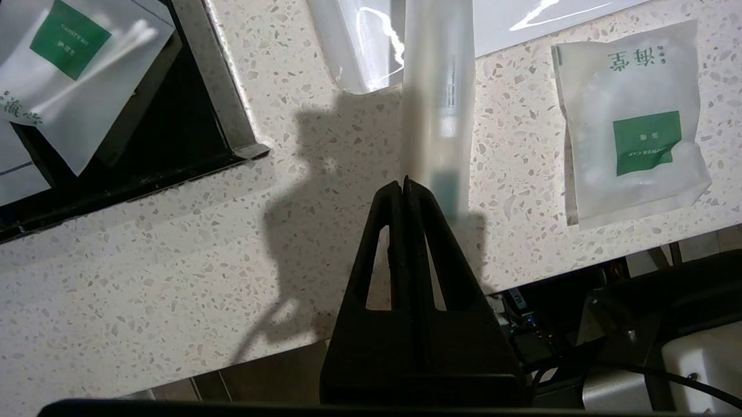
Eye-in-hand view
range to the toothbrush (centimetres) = 18.7
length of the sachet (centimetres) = 8.9
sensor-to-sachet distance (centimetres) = 17.9
